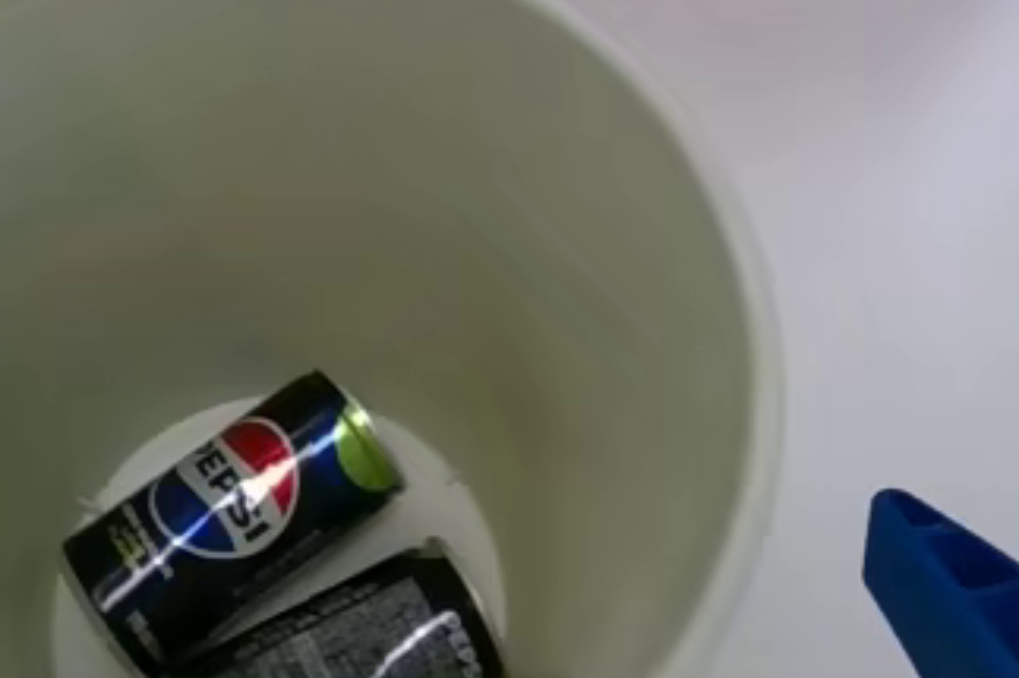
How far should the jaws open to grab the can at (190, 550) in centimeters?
5.0 cm.
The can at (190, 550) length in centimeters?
10.2 cm.
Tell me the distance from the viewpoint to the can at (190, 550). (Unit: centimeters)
38.4 cm.
